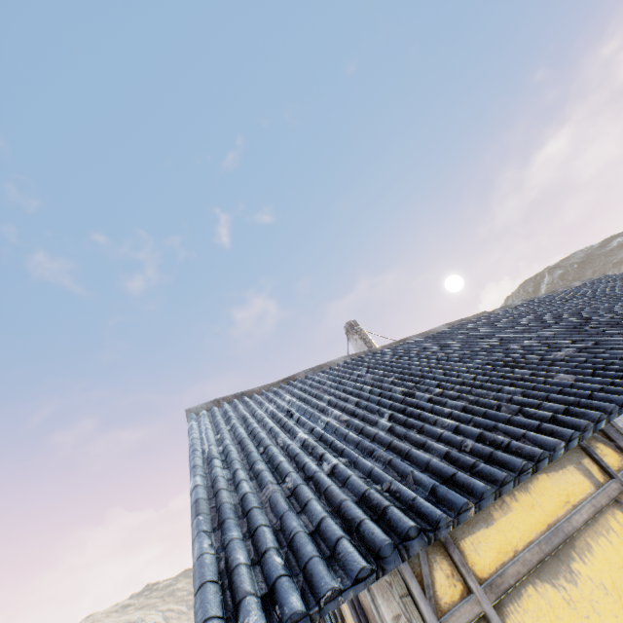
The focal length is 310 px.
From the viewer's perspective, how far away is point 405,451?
8.57ft

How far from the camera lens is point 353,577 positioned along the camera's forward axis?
1.57 meters

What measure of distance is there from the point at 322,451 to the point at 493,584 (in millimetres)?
1496

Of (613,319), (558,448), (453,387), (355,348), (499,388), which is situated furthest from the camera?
(355,348)

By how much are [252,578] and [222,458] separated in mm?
1868

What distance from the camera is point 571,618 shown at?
2082 millimetres

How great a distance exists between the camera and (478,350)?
5094mm

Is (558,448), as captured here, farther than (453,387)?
No

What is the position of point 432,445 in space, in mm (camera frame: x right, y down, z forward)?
(1004, 1109, 2580)

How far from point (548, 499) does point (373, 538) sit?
183cm

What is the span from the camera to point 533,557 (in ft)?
7.43

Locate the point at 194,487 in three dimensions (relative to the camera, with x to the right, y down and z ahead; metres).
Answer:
(-1.08, 1.61, 2.86)

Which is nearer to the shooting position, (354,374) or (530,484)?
(530,484)

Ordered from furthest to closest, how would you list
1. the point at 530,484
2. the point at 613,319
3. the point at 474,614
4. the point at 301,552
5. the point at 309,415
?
the point at 613,319 → the point at 309,415 → the point at 530,484 → the point at 474,614 → the point at 301,552

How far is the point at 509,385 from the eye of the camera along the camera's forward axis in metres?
3.46

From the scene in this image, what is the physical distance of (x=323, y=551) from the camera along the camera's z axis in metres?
1.82

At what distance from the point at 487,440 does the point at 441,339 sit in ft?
14.9

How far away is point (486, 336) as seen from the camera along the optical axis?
5.99 metres

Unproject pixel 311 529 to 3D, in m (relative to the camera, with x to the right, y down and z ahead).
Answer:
(0.00, 1.41, 2.02)

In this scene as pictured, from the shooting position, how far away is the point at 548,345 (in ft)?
14.6

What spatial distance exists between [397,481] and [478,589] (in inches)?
31.7

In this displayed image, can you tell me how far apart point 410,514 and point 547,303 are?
823 centimetres

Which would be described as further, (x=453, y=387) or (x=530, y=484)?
(x=453, y=387)
